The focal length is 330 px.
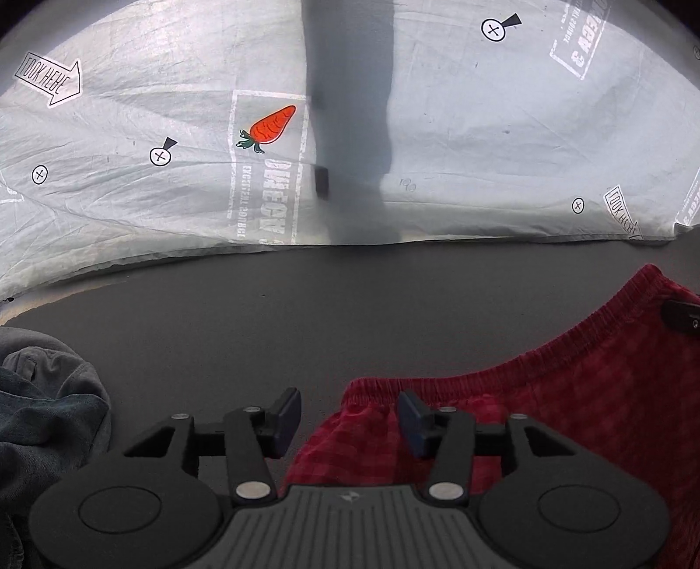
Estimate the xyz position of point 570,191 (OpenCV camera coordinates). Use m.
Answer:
(0.342, -0.197, 0.391)

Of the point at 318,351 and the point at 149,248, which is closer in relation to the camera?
the point at 318,351

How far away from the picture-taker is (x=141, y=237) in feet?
1.236

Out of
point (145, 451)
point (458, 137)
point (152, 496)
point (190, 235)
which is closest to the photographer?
point (152, 496)

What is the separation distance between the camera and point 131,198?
0.327m

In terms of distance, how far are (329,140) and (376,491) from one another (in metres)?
0.345

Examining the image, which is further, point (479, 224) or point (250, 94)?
point (479, 224)

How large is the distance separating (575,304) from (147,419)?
1.551 ft

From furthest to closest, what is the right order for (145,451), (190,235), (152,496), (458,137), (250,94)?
(190,235) > (458,137) > (250,94) > (145,451) > (152,496)

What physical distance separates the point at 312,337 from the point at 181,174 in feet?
0.813

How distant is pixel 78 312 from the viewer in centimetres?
35.2

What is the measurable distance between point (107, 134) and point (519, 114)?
493 mm

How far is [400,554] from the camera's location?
44 mm

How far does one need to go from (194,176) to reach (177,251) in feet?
0.393

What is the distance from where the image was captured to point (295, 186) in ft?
1.164

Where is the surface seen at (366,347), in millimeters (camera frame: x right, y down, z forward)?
(16, 26, 295)

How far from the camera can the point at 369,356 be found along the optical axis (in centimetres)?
28.8

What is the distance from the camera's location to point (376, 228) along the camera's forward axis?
39.2cm

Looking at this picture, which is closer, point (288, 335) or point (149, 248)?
point (288, 335)

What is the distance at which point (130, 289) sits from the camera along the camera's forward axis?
0.378 m

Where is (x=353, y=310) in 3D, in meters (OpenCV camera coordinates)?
(0.004, -0.009, 0.330)

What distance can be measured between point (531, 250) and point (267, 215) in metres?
0.359

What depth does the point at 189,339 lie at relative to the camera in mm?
309
